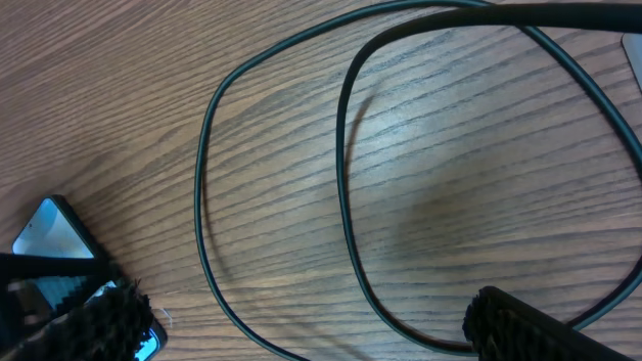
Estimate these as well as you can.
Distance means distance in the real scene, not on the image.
How far apart, point to point, are pixel (569,115) and pixel (103,80)?
Answer: Around 0.313 m.
Work out how far pixel (25,47) is from the camera's viewpoint.
Answer: Around 0.274 m.
Find the depth of pixel (155,290).
Answer: Around 0.255 m.
please estimate depth for pixel (525,264)
Answer: Around 0.183 m.
Identify the one closer to the camera: pixel (612,149) or pixel (103,80).
Answer: Pixel (612,149).
